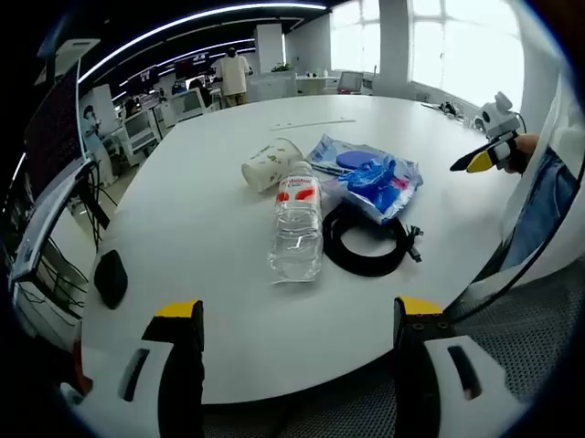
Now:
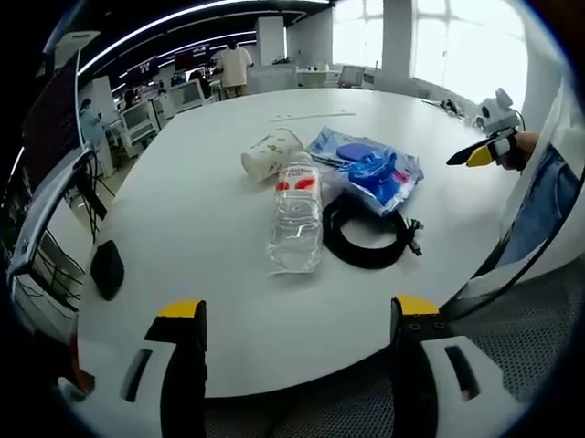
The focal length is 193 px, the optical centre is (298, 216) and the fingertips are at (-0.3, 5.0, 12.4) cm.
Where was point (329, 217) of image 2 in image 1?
[329, 226]
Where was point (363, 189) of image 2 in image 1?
[362, 198]
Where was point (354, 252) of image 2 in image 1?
[354, 260]
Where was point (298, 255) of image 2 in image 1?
[299, 265]
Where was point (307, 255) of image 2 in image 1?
[308, 264]
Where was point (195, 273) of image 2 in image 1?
[196, 281]
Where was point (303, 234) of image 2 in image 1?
[302, 244]
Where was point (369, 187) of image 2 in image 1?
[368, 196]
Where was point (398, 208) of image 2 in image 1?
[398, 215]
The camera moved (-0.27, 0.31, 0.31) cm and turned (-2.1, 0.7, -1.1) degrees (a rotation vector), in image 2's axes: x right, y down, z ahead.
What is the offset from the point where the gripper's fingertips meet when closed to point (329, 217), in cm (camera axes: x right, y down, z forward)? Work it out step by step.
In image 1: (329, 226)
Lens distortion: small
Corrected for the turn = (329, 226) rotated by (2.1, -0.7, 1.1) degrees = (326, 219)
Parallax in x = 326 - 329 = -3 px, too small to triangulate
Estimated depth: about 23.3 cm
Right of the camera = (x - centre x) * depth / focal length = (329 - 298) * 23.3 / 193 = 3.7 cm
Down from the camera = (y - centre y) * depth / focal length = (217 - 216) * 23.3 / 193 = 0.1 cm
Offset = (right, down, depth) - fingertips = (3.7, 0.1, 23.3) - (-0.3, 5.0, 12.4) = (4.0, -4.9, 10.9) cm
Would the fingertips close on that exact spot? no
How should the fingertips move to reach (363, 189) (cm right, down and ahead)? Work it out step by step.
In image 1: (362, 198)
Lens distortion: small
Corrected for the turn = (362, 198) rotated by (2.1, -0.7, 1.1) degrees = (360, 192)
Parallax in x = 360 - 363 = -3 px, too small to triangulate
Estimated depth: about 20.7 cm
Right of the camera: about 7.3 cm
Down from the camera: about -3.0 cm
Offset = (right, down, depth) - fingertips = (7.3, -3.0, 20.7) - (-0.3, 5.0, 12.4) = (7.6, -8.0, 8.3) cm
Would the fingertips close on that exact spot? no
